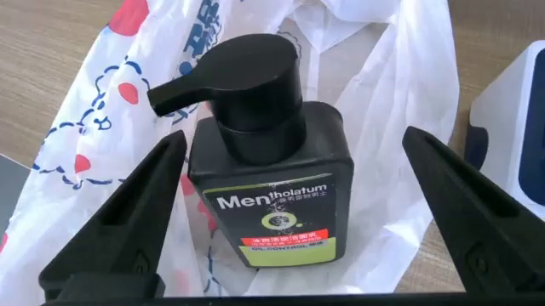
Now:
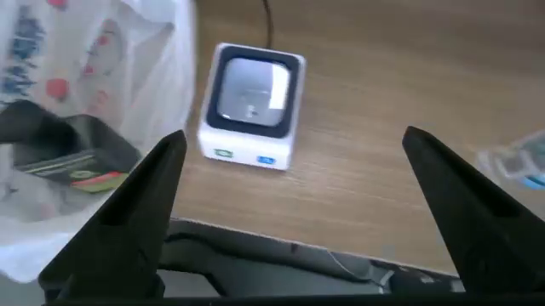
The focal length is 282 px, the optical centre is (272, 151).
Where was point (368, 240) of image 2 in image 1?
out of view
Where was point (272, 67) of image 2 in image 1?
out of view
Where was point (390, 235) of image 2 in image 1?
out of view
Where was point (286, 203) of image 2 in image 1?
out of view
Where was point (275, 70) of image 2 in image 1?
out of view
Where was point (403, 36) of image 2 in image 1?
out of view
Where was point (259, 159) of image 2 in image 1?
out of view
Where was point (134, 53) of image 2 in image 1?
[321, 62]
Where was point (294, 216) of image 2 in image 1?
out of view
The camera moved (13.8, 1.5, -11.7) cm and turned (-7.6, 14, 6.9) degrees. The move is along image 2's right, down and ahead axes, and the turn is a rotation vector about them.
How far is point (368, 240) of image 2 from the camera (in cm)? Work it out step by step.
Same point in image 1: out of view, so can't triangulate
Depth ≈ 26.8 cm
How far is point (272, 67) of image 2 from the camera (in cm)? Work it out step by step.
Same point in image 1: out of view, so can't triangulate
Depth ≈ 27.0 cm
